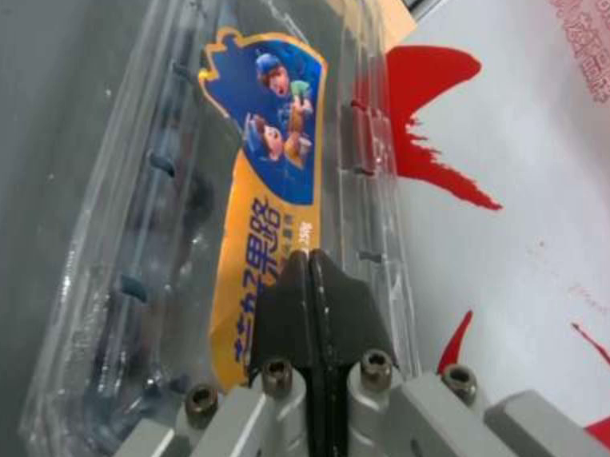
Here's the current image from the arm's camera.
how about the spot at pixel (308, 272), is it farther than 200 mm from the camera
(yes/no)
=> No.
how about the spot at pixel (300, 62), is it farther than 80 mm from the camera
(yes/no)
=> Yes.
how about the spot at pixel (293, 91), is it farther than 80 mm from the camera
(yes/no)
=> Yes.
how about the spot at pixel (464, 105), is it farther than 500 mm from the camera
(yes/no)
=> No.
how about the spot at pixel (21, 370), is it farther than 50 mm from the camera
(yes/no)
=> Yes.
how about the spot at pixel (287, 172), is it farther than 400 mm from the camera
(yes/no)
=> No.
